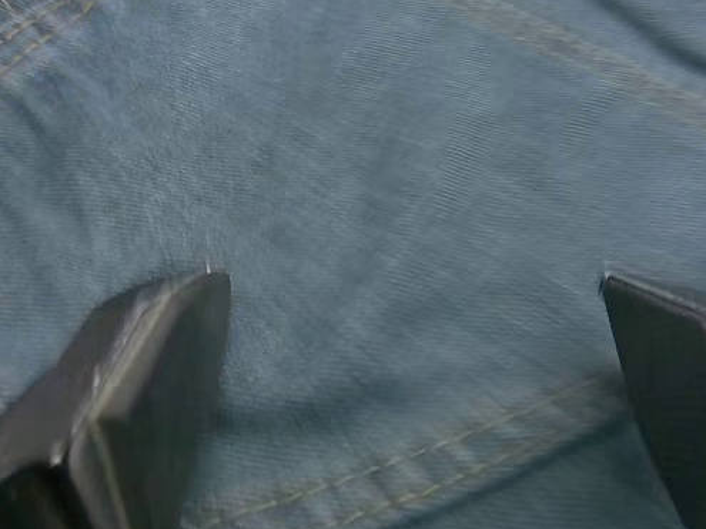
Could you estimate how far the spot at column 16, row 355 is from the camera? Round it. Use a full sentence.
Seen from the camera, the spot at column 16, row 355 lies at a depth of 4 inches.
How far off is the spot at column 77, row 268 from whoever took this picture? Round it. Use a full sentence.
The picture puts the spot at column 77, row 268 at a depth of 4 inches.
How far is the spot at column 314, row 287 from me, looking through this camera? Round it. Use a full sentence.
Along the camera's viewing axis, the spot at column 314, row 287 is 4 inches out.
